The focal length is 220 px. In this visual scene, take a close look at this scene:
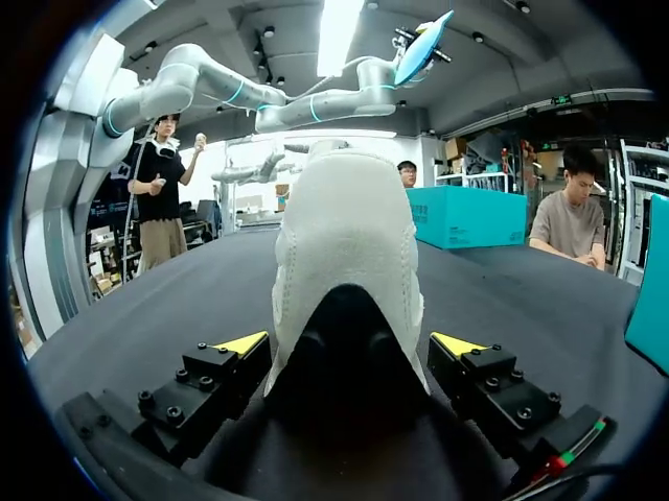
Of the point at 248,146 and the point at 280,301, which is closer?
the point at 280,301

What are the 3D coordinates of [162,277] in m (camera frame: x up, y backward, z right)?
(-0.037, -0.294, -0.348)

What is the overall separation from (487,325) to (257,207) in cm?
499.5

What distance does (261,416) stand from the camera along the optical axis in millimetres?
86

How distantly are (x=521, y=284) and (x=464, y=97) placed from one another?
470.4 centimetres

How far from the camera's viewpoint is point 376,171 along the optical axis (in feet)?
0.232

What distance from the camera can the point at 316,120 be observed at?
0.611 metres

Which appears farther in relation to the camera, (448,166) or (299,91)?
(448,166)

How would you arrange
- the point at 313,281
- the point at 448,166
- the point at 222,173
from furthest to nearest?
the point at 448,166, the point at 222,173, the point at 313,281

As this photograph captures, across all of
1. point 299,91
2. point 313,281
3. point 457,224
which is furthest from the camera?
point 299,91

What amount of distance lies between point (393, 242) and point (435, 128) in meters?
5.775

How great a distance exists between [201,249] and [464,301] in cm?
63.6

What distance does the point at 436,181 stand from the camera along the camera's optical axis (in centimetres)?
480.7

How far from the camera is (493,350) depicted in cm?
7.0

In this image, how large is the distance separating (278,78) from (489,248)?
14.975 ft

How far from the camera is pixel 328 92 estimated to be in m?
0.536

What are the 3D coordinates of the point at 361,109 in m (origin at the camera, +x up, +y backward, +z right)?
(0.422, -0.525, 0.029)

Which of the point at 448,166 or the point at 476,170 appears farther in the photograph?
the point at 448,166

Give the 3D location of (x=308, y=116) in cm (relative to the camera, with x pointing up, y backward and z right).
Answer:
(44.8, -58.8, -13.4)

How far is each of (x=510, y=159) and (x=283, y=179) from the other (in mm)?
4235

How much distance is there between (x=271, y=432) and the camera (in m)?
0.077

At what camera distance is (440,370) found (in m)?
0.089

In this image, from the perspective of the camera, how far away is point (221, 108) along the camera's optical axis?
3.606m
